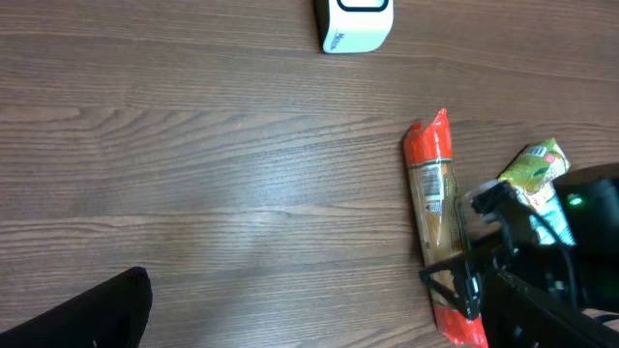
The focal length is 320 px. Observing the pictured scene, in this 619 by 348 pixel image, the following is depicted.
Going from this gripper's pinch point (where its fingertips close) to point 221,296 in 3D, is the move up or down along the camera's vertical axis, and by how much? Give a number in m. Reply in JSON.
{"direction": "down", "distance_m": 0.106}

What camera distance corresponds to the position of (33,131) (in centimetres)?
33.7

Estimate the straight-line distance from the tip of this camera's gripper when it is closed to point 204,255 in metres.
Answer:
0.299

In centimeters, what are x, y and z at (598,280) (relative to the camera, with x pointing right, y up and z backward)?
(24.0, -8.9, -26.0)

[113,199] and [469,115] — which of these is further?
[469,115]

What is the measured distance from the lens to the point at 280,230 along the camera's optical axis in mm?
388

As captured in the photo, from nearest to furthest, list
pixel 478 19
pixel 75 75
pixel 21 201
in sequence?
pixel 21 201 → pixel 75 75 → pixel 478 19

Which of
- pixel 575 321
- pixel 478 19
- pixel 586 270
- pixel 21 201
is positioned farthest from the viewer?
pixel 478 19

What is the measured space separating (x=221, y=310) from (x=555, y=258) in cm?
34.5

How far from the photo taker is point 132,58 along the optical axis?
375 millimetres

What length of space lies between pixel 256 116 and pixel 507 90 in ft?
1.373

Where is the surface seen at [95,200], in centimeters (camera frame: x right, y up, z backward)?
(-23.7, -2.8, -34.2)

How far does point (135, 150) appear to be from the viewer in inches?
14.19

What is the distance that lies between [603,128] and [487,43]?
0.891 feet

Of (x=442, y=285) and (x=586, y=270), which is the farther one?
(x=442, y=285)

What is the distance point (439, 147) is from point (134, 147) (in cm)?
36.9

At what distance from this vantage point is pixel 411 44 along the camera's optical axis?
1.584 feet

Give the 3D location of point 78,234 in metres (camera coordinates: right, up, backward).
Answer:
(-0.249, -0.064, -0.333)

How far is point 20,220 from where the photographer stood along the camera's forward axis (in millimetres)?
322

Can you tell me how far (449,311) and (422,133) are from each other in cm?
22.4

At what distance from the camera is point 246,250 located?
0.375 metres

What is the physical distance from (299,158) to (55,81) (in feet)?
0.956

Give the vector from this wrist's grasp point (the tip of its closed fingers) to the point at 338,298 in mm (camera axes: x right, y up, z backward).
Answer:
(35, -121, -299)

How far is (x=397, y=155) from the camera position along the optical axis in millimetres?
447

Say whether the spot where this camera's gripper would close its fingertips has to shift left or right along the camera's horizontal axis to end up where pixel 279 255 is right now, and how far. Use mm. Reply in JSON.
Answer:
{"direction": "left", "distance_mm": 38}

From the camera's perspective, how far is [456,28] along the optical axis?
1.676ft
